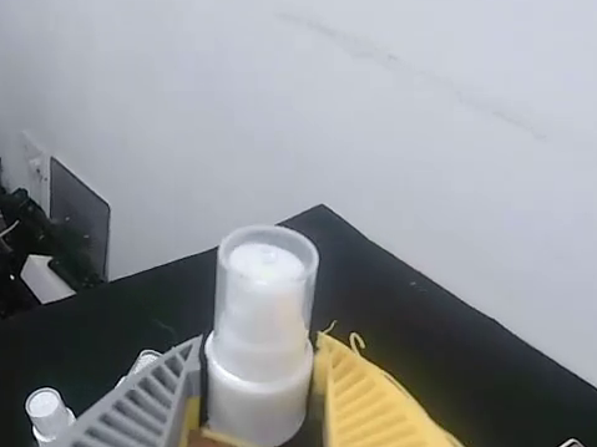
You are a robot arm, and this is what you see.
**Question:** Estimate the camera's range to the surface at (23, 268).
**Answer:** about 1367 millimetres

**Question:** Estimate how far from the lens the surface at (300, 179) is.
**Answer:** about 813 millimetres

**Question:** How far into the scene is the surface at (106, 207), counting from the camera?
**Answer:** about 1229 millimetres

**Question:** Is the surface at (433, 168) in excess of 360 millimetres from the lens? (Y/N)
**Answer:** Y

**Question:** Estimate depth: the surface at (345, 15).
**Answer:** about 671 millimetres

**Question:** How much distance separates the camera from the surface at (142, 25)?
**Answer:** about 934 millimetres

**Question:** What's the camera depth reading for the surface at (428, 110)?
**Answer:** about 640 millimetres

